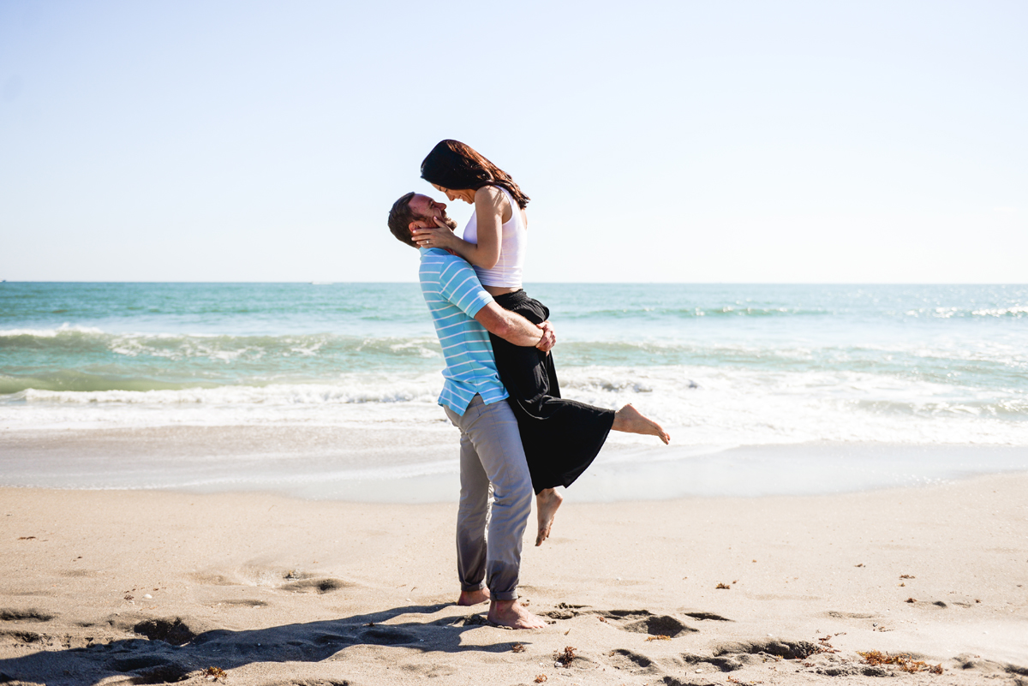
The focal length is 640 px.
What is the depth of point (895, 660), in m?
2.324
